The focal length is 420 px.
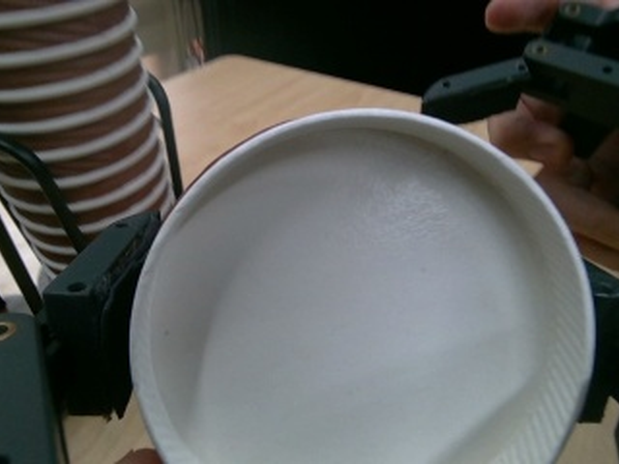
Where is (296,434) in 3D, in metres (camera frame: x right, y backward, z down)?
(-0.002, -0.077, 0.037)

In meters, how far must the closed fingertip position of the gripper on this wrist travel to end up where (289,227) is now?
0.04

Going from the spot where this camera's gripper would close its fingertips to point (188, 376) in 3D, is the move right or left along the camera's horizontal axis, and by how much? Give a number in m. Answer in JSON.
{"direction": "left", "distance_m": 0.022}

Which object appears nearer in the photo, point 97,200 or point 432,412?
point 432,412

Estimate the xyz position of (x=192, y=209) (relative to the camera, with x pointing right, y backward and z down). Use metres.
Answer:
(-0.021, -0.072, -0.004)

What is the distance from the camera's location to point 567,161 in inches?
7.36

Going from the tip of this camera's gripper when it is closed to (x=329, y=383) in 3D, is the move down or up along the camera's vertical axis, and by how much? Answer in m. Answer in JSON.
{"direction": "down", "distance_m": 0.026}

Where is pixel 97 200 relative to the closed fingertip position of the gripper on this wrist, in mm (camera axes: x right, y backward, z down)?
(-103, -84, -18)

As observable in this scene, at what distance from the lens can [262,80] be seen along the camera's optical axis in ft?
1.91

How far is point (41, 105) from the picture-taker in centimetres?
16.1

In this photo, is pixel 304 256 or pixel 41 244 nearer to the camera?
pixel 304 256

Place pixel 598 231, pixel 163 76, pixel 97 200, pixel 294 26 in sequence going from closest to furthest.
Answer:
pixel 598 231, pixel 97 200, pixel 294 26, pixel 163 76

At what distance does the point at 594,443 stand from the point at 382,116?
0.728 ft

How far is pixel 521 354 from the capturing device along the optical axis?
0.255 feet

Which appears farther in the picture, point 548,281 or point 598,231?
point 598,231

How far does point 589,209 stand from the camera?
0.18 m

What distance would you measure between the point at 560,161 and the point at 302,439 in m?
0.17

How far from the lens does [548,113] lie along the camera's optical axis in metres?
0.18

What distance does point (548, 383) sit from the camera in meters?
0.07

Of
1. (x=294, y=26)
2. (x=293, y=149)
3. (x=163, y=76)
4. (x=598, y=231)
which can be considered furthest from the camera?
(x=163, y=76)

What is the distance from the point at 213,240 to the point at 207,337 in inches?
0.71

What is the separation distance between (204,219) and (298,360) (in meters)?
0.03

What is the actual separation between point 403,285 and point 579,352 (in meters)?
0.03

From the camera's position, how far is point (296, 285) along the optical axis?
0.08 meters

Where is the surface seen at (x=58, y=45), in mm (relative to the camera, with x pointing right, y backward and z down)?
(-95, -151, -71)

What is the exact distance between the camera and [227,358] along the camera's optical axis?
3.02 inches
